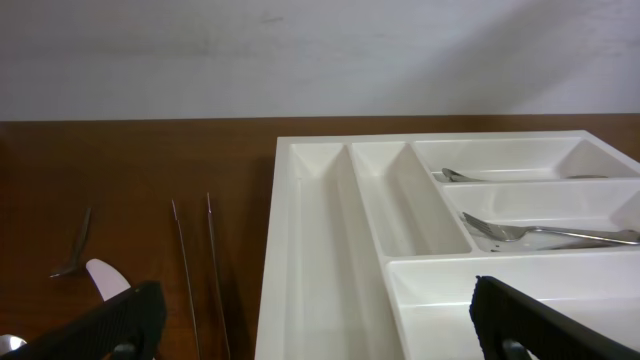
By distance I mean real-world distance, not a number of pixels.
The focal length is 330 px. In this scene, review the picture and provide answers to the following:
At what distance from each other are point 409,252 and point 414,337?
0.088 m

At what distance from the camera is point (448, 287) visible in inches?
10.60

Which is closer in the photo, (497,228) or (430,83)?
(497,228)

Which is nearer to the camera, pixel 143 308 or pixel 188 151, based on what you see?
pixel 143 308

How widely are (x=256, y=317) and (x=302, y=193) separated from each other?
174mm

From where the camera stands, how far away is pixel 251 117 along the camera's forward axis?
61.3 centimetres

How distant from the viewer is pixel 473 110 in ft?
2.041

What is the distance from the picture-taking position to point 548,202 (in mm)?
357

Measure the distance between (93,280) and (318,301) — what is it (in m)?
0.209

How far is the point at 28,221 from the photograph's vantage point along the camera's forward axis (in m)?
0.364

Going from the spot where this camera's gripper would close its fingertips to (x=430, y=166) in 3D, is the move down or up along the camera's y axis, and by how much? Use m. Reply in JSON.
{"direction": "up", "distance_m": 0.053}

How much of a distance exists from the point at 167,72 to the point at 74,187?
9.90 inches

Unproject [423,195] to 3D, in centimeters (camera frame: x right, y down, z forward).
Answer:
(11.3, 1.6, 36.0)

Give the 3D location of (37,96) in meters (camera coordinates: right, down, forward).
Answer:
(-0.511, -0.152, 0.578)

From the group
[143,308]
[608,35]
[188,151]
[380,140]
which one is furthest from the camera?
[608,35]

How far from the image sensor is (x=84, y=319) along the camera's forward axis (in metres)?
0.068

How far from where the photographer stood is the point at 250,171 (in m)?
0.454

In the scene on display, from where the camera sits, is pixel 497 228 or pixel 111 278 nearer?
pixel 111 278

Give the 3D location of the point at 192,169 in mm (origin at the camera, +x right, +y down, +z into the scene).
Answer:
(-181, -16, 456)

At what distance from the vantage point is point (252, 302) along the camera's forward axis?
28.0cm

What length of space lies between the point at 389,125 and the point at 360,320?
0.392 meters

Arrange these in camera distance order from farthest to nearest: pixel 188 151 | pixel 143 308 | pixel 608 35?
pixel 608 35, pixel 188 151, pixel 143 308

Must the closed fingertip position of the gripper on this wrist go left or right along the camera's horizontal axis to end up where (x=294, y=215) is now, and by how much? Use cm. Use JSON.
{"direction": "left", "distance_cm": 2.9}

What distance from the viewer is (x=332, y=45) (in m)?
0.551

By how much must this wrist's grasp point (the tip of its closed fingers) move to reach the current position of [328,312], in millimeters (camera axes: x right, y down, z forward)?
(7, 77, 178)

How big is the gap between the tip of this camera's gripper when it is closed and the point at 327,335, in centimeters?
18.4

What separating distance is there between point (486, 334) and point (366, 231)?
0.715 feet
